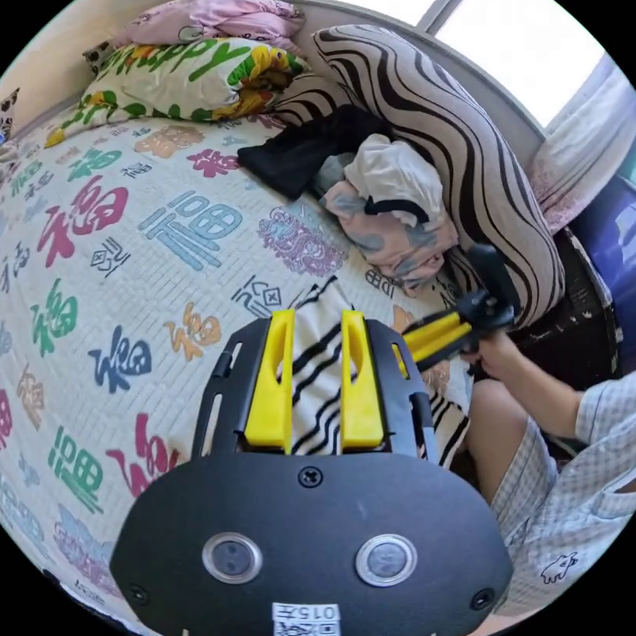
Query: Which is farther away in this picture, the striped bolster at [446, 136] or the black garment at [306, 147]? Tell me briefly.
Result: The black garment.
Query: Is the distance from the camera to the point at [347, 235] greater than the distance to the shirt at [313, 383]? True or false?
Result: true
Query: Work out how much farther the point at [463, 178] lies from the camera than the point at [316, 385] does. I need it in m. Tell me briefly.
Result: The gap is 0.044 m.
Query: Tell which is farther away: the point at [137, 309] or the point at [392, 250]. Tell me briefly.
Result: That's the point at [392, 250].
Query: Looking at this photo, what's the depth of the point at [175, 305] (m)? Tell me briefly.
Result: Approximately 0.240 m.
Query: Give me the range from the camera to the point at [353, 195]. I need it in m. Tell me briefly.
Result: It's 0.365 m away.
